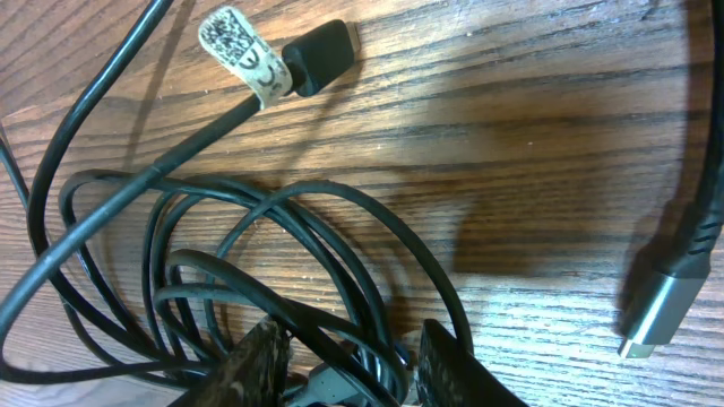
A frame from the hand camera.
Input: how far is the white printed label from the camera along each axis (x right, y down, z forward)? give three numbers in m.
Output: (-0.026, -0.033, 0.075)
